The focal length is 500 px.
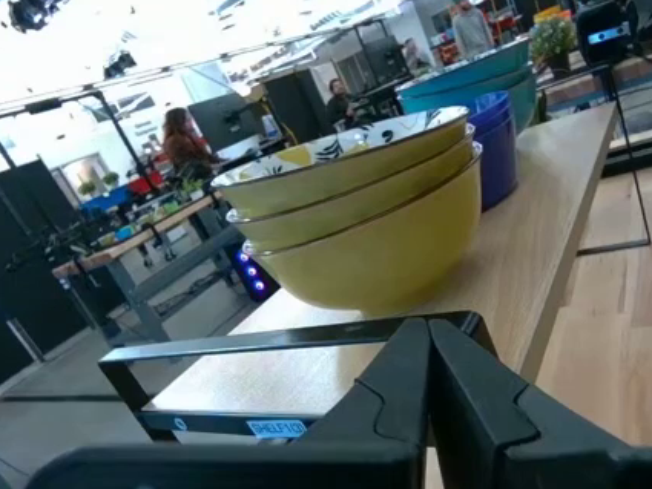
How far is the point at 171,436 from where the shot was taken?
0.250 metres

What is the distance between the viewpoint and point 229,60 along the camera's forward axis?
444.3cm

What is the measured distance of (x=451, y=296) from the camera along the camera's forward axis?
8.60 inches

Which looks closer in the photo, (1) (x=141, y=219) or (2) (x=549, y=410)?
(2) (x=549, y=410)

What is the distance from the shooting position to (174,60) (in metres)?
4.340

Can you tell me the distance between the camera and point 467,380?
0.241 ft

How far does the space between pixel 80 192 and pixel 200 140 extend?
95.1 centimetres

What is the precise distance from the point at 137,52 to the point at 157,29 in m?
0.250

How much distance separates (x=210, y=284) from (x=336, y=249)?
3.693 meters

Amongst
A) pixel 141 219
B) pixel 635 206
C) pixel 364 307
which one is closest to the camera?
pixel 364 307

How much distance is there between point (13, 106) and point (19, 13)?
2.273 feet

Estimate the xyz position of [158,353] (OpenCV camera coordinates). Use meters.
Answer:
(-0.083, 0.055, 0.260)

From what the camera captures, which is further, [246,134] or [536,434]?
[246,134]

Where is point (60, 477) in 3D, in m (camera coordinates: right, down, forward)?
(-0.018, 0.016, 0.036)

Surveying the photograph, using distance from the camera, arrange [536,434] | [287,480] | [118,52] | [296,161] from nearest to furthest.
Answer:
[287,480]
[536,434]
[296,161]
[118,52]

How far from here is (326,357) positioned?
21.3cm

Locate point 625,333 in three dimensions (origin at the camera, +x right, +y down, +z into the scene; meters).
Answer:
(0.231, 0.069, 0.355)

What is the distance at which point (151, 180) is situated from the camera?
392.2 centimetres

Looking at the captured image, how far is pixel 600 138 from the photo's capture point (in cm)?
34.3

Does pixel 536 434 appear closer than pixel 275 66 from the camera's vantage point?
Yes

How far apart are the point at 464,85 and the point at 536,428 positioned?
361mm

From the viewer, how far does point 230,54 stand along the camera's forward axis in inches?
172.58
